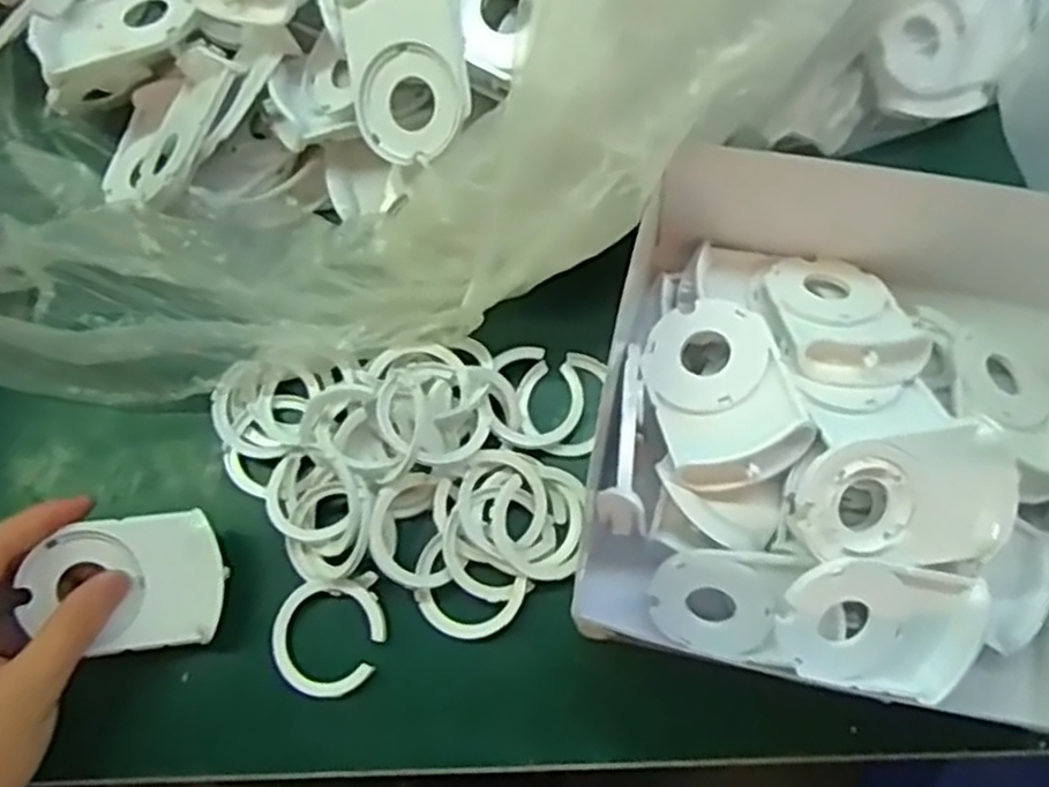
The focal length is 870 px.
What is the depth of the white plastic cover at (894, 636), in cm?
34.8
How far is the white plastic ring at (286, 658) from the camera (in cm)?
38.7
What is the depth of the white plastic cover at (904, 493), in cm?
34.3
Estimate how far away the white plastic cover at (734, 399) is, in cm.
36.7
